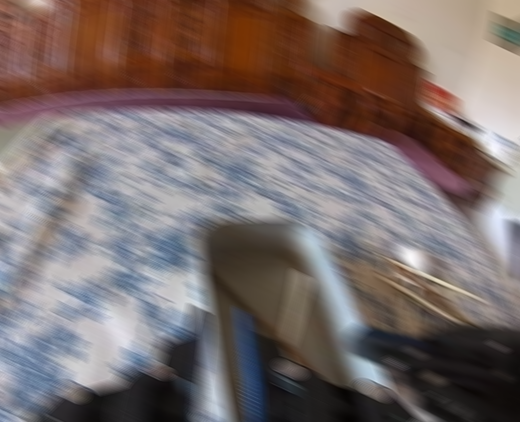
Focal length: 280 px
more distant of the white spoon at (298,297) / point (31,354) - the white spoon at (298,297)
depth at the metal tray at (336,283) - 24 centimetres
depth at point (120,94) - 102 centimetres
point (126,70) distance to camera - 104 centimetres
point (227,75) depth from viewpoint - 118 centimetres
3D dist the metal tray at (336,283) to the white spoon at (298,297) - 5 centimetres
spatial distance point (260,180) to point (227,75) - 96 centimetres
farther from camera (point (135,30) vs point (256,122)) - point (135,30)
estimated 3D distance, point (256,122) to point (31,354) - 63 centimetres
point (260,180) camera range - 44 centimetres
